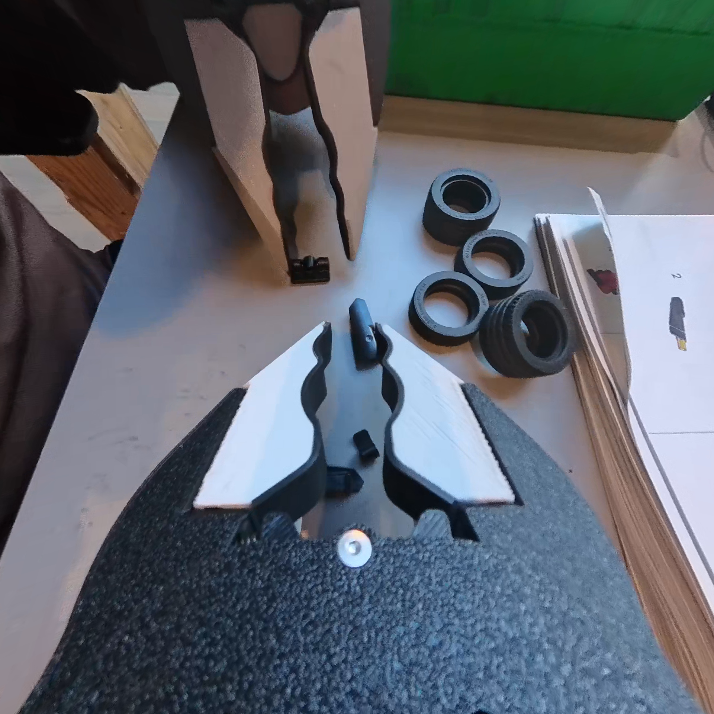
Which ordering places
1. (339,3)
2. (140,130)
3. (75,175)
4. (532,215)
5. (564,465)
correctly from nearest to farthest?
(339,3) → (564,465) → (532,215) → (75,175) → (140,130)

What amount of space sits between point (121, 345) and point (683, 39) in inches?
15.49

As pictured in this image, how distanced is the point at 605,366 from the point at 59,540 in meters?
0.272

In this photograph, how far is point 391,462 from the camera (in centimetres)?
7.2

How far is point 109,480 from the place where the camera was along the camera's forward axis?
0.482 ft

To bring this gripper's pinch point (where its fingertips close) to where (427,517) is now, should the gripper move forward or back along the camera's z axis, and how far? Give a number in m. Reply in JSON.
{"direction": "back", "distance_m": 0.093}

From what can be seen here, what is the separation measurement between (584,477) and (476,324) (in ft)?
0.304

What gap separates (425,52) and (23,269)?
289 millimetres

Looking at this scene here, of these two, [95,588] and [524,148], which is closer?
[95,588]

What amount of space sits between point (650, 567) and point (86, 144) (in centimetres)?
49.8

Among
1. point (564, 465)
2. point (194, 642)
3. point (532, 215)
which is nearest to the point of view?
point (194, 642)

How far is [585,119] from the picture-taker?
237mm

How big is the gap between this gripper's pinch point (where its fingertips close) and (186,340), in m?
0.099

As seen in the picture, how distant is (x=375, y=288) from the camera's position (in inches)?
7.29

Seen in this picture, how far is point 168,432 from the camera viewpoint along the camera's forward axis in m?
0.155

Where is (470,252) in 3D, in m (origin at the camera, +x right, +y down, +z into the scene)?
(0.067, -0.062, 0.177)

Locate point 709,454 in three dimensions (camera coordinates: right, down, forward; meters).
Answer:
(0.153, 0.042, 0.130)

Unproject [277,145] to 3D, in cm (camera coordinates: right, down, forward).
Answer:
(-5.9, -15.9, 22.5)

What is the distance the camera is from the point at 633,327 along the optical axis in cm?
15.7

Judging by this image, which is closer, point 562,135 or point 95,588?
point 95,588

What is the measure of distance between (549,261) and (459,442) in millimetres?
165

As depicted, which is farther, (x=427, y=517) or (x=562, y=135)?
(x=562, y=135)

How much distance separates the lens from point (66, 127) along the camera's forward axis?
268 millimetres

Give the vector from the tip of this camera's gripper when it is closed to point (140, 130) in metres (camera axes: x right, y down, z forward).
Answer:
(-0.479, -0.487, 0.511)

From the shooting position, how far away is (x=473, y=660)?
0.132ft

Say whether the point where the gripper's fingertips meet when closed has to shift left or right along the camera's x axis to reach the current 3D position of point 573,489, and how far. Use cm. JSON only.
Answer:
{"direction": "right", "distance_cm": 4.8}

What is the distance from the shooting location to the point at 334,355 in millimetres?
170
